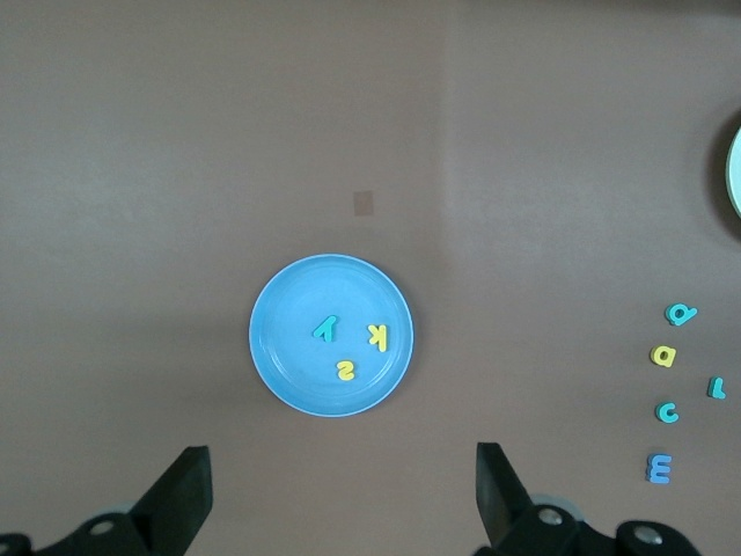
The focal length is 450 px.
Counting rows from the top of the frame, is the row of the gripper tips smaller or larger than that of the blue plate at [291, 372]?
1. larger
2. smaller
1. larger
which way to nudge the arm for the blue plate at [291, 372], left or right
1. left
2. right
1. left
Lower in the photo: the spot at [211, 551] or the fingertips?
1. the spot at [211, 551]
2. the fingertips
1. the spot at [211, 551]
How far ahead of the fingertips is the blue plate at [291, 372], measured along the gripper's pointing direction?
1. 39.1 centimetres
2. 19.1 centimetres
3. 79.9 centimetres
1. 39.1 centimetres
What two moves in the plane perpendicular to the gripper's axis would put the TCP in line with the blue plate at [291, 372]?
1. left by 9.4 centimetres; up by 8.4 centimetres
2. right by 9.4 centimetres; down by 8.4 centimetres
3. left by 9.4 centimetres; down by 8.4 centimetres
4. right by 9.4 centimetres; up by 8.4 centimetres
3. left by 9.4 centimetres; down by 8.4 centimetres
